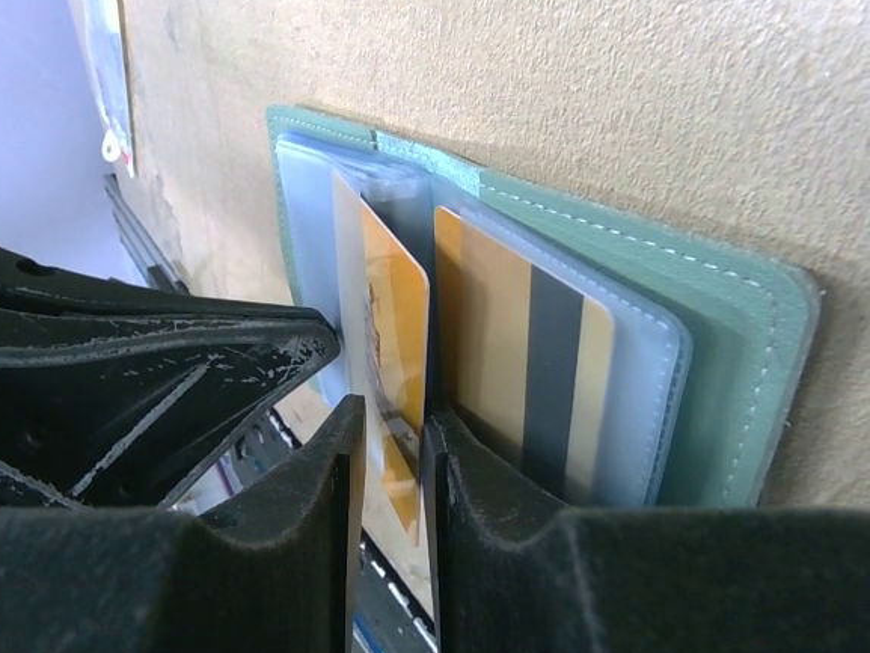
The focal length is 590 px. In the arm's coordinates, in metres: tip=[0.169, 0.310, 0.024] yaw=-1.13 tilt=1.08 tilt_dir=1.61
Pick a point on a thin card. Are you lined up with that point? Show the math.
Thin card: pixel (526, 343)
Going straight down, the gripper lands at: (393, 405)
Error right in the image ≈ 0.039 m
Error up in the image ≈ 0.037 m
Image right, in the arm's axes = (cos(yaw), sin(yaw)) = (cos(-1.13), sin(-1.13)) = (0.427, -0.904)
Image up, in the arm's axes = (-sin(yaw), cos(yaw)) = (0.904, 0.427)
Move = error right × image right + error up × image up = 0.039 × (0.427, -0.904) + 0.037 × (0.904, 0.427) = (0.050, -0.019) m
Goal = tip + move = (0.169, 0.310) + (0.050, -0.019) = (0.219, 0.291) m
Length of the move = √(0.050² + (-0.019)²) = 0.053 m
Lined up (within 0.02 m)? 0.053 ≥ 0.02, so no
